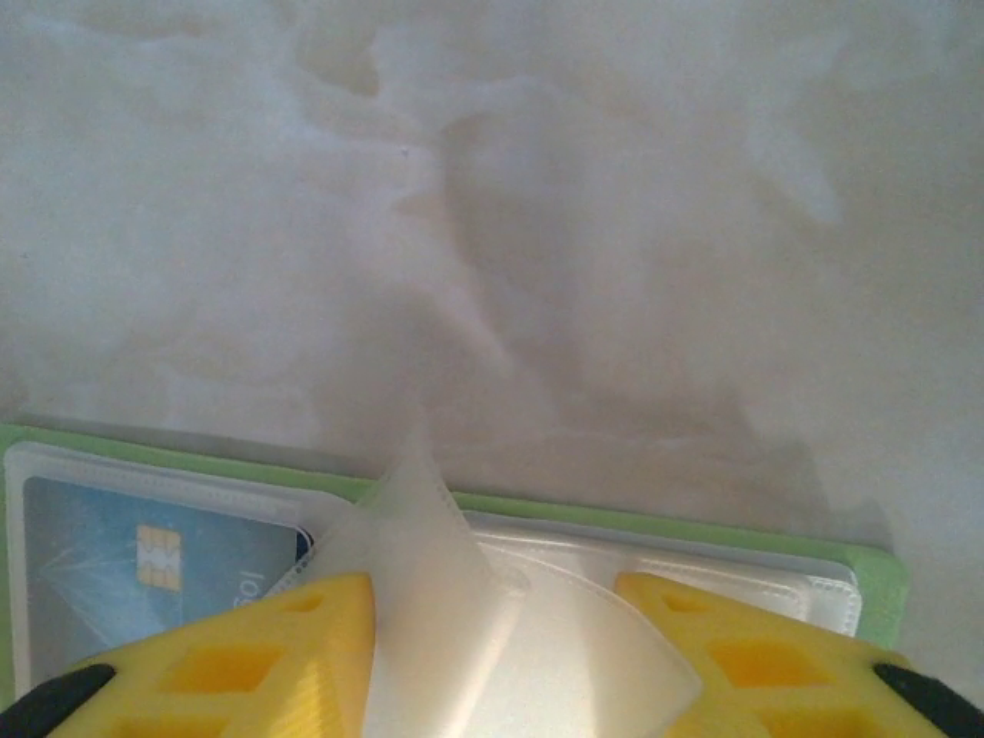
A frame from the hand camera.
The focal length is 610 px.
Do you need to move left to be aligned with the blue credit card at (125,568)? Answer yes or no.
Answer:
yes
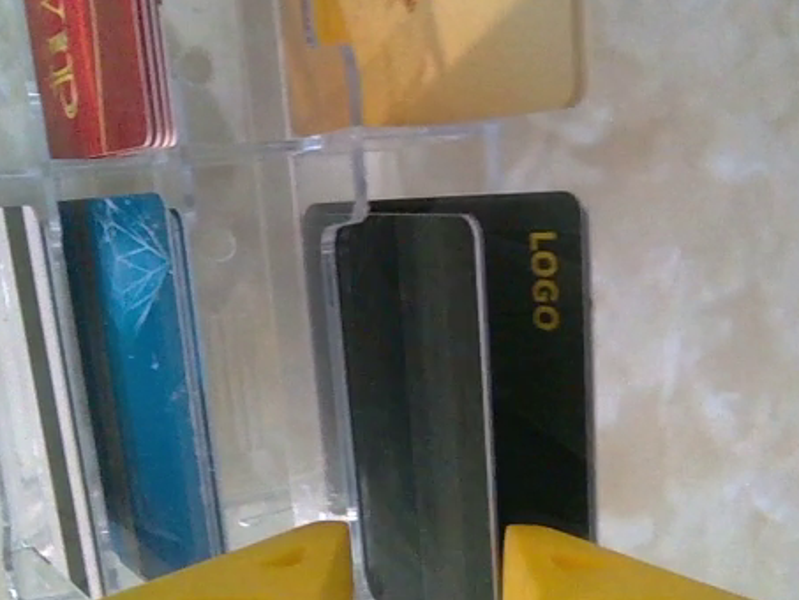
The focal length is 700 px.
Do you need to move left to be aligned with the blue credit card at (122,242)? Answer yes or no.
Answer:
yes
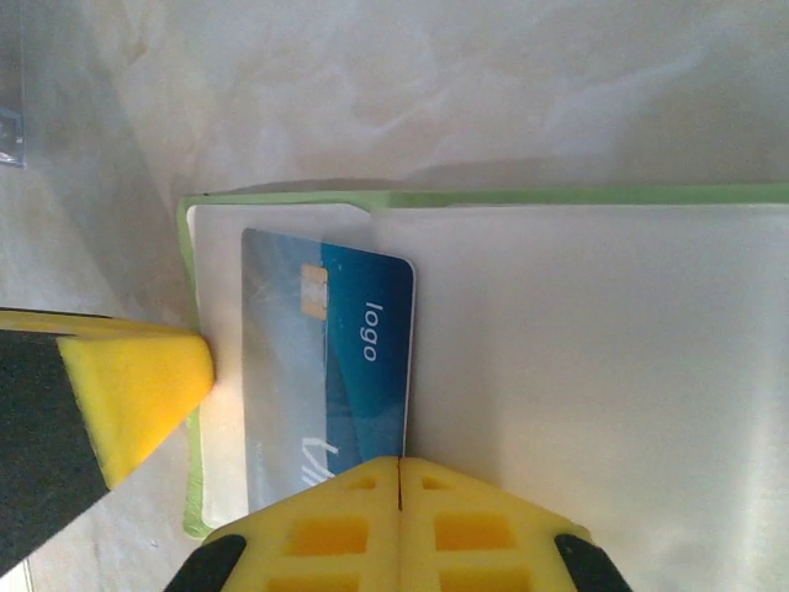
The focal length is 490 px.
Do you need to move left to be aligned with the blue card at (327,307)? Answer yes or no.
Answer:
yes
